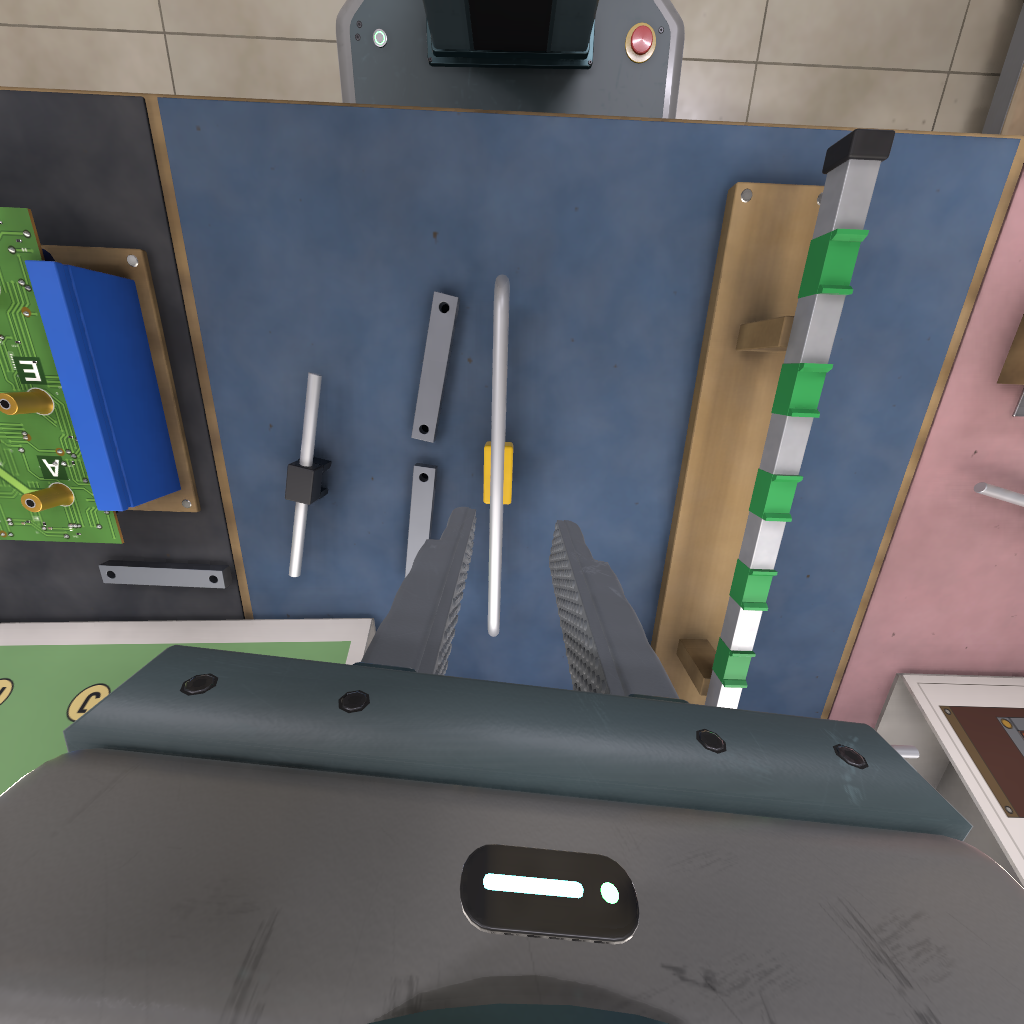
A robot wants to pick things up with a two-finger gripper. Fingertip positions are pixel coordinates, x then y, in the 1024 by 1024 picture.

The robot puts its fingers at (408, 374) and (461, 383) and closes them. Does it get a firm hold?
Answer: Yes

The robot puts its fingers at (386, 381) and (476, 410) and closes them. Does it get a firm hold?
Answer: No

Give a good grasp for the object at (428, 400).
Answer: [[405, 369], [465, 374]]

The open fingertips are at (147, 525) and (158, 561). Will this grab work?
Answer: No

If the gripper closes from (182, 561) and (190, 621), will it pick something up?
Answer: No

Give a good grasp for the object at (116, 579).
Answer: [[165, 550], [174, 591]]

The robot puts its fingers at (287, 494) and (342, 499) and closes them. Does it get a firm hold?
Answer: Yes

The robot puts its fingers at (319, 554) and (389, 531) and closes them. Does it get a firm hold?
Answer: No

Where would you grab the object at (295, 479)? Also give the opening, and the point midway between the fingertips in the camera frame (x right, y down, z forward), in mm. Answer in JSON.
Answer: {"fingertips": [[284, 469], [341, 483]], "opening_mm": 42, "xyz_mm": [-146, -26, 310]}

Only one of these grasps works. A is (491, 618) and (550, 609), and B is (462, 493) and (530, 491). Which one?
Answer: B

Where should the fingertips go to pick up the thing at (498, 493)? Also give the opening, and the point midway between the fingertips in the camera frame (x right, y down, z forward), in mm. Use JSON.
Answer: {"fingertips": [[475, 467], [520, 469]], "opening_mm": 30, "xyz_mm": [-9, -29, 282]}

